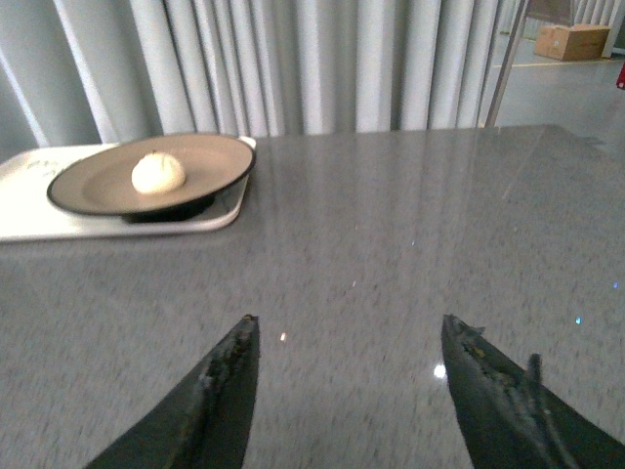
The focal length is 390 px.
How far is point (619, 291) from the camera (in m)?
0.313
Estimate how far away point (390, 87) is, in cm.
63.6
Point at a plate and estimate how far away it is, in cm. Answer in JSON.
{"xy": [94, 186], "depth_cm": 45.1}
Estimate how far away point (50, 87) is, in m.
0.637
